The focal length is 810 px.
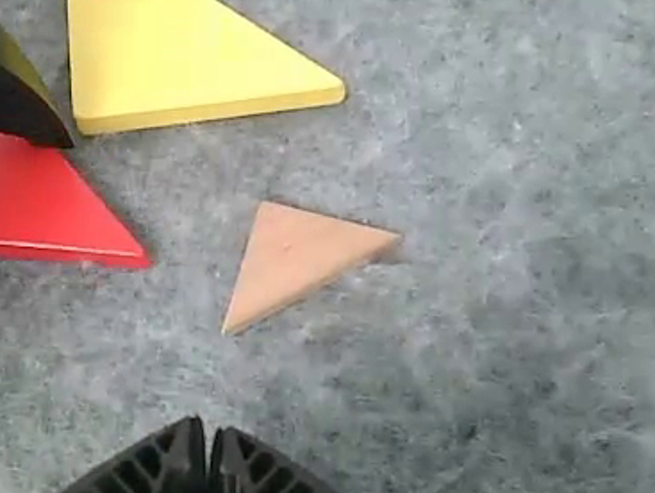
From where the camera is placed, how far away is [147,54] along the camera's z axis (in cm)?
21.2

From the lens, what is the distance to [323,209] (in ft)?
0.672

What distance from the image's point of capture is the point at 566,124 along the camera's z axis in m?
0.217

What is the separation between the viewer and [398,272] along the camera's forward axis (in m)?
0.199

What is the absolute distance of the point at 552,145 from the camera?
0.214 m

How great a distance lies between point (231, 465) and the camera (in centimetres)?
11.7

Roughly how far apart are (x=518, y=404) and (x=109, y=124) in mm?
121

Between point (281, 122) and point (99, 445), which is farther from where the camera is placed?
point (281, 122)

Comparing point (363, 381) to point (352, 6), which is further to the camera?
point (352, 6)

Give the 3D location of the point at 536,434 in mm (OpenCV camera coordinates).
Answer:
(47, 42, 186)

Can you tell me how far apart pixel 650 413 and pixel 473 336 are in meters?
0.042

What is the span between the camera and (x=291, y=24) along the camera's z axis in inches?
8.90

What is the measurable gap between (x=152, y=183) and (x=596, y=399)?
0.118 meters

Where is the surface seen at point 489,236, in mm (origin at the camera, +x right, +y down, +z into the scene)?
(39, -2, 204)

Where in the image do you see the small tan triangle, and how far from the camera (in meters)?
(293, 261), 0.195 meters

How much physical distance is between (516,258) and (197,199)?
8.0 centimetres

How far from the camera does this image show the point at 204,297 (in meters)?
0.194

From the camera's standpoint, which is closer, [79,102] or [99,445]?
[99,445]
